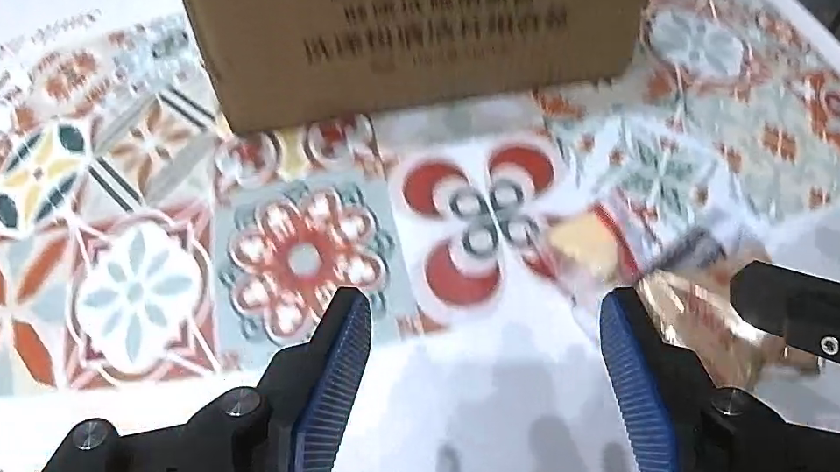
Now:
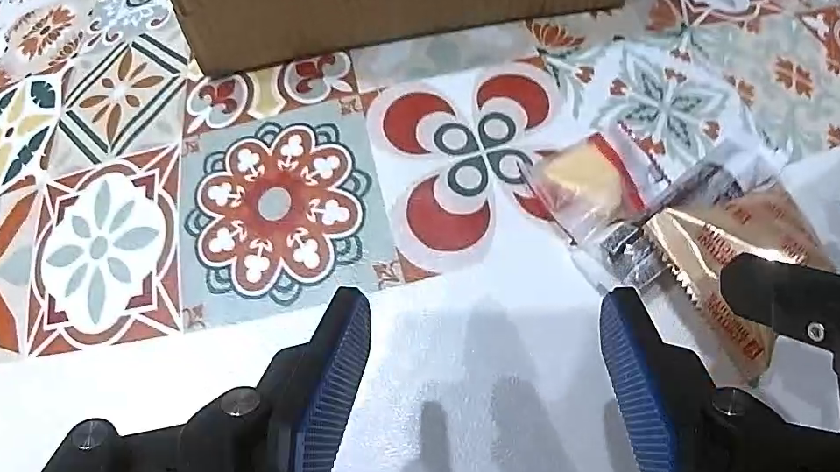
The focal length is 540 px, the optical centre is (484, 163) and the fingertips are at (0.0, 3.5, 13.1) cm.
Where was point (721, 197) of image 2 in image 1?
[707, 261]
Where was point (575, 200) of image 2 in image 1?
[576, 263]
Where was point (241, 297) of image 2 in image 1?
[274, 344]
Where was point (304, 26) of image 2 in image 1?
[329, 93]
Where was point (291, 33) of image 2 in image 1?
[317, 99]
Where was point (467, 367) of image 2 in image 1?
[478, 412]
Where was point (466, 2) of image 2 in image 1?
[479, 74]
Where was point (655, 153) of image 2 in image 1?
[649, 219]
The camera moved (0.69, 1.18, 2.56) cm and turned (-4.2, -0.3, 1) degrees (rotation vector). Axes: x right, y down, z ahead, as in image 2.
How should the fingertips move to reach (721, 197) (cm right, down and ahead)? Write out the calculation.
Same point in image 1: (707, 261)
Lens distortion: too large to triangulate
Depth ≈ 20.2 cm
Right of the camera ≈ 9.5 cm
Down from the camera ≈ 1.4 cm
Offset = (right, down, depth) - fingertips = (9.5, 1.4, 20.2) - (0.0, 3.5, 13.1) = (9.5, -2.1, 7.1) cm
Between the fingers? no
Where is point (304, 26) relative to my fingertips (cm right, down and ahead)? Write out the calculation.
Same point in image 1: (329, 93)
Lens distortion: too large to triangulate
Depth ≈ 24.3 cm
Right of the camera ≈ -8.7 cm
Down from the camera ≈ -6.6 cm
Offset = (right, down, depth) - fingertips = (-8.7, -6.6, 24.3) - (0.0, 3.5, 13.1) = (-8.7, -10.1, 11.2) cm
Between the fingers? no
